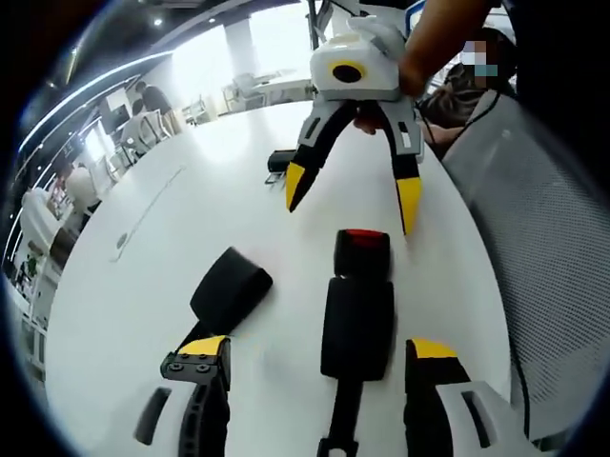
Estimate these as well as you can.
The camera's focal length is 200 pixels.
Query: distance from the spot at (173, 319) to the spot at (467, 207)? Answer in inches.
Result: 16.4 in
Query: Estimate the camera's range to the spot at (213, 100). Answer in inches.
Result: 112.0 in
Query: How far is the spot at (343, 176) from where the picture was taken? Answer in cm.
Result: 27.8 cm
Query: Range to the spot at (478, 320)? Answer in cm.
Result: 13.3 cm
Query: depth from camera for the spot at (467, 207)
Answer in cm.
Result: 24.0 cm
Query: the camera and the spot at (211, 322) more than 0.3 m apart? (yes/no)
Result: no
